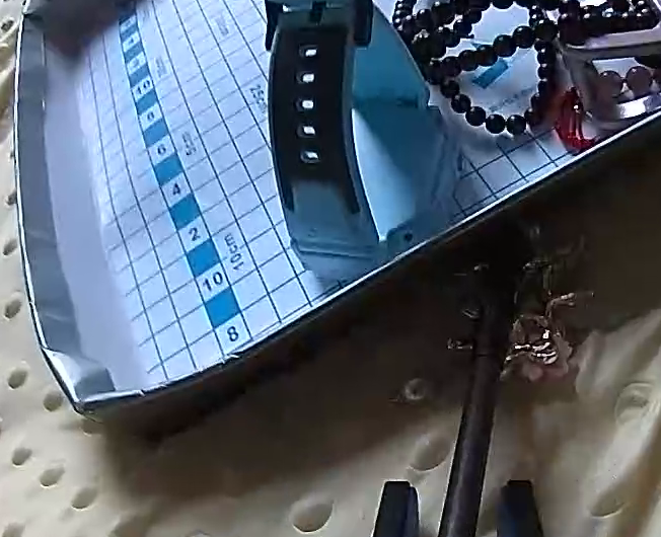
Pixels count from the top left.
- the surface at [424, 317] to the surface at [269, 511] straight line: 5.9 cm
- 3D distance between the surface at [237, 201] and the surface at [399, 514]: 12.1 cm
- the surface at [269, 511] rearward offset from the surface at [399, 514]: 3.2 cm
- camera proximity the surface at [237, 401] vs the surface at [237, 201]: the surface at [237, 401]
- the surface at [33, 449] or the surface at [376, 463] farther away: the surface at [33, 449]
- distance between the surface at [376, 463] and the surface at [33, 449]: 11.9 cm
